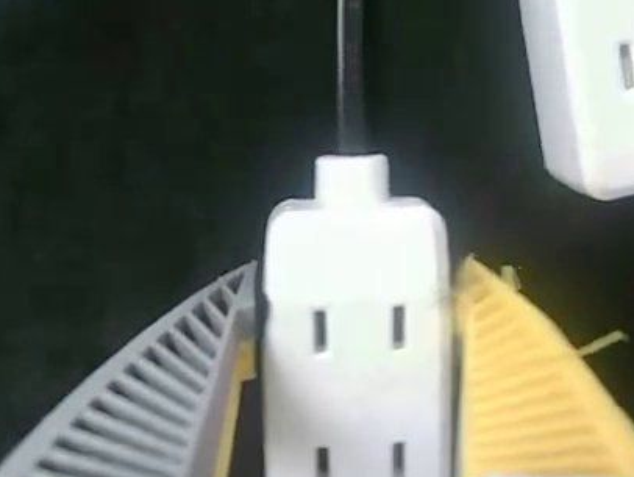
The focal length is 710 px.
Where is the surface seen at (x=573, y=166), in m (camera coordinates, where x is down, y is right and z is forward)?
(-0.011, 0.040, 0.108)

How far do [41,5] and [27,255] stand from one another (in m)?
0.04

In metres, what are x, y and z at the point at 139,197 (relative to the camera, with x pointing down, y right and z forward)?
(-0.007, -0.030, 0.122)

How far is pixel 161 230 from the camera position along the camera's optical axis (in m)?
0.12

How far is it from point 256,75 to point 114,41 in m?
0.02

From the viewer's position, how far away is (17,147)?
0.12m

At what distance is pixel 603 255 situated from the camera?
127mm

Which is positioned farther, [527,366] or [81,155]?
[81,155]

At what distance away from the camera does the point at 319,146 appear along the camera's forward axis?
0.398 ft

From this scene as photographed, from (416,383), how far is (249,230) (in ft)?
0.13

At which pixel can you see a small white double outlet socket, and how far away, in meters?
(355, 366), 0.109 meters

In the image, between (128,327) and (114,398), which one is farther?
(128,327)

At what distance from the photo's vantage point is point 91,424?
88 millimetres

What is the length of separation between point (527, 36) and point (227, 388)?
75mm

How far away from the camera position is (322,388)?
110 millimetres

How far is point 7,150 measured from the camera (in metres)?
0.12

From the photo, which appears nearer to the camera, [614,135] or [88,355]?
[614,135]

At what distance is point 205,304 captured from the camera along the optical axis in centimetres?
11.0
